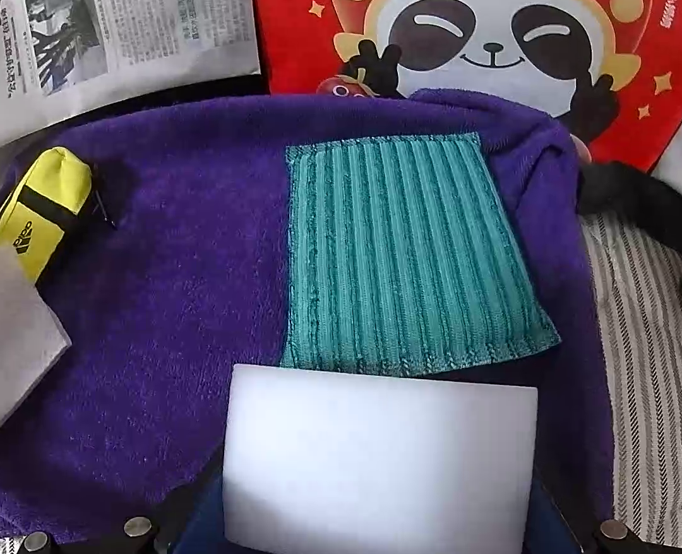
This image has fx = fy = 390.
(1) Less than 2.5 inches from the camera: is that where the surface at (x=84, y=426) is? Reply YES or NO.
Solution: NO
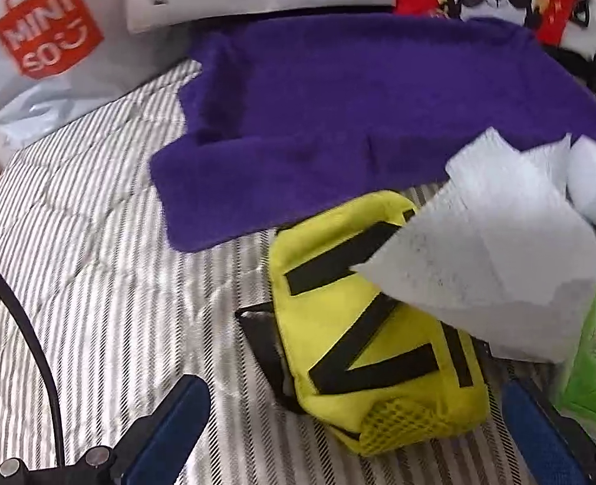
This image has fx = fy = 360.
(2) Less than 3 inches from the camera: is that where the surface at (x=305, y=452) is? Reply YES or NO.
Solution: NO
